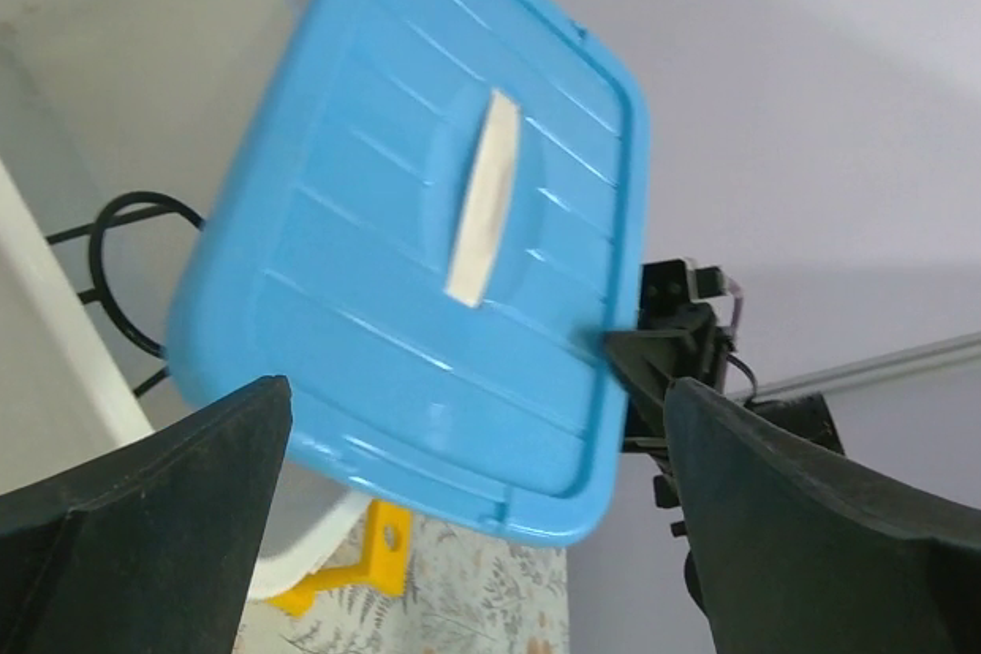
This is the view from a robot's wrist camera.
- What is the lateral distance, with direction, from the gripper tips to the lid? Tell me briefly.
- I'd say 3.2cm left.
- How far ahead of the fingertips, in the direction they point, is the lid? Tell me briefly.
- About 12.8cm along the axis.
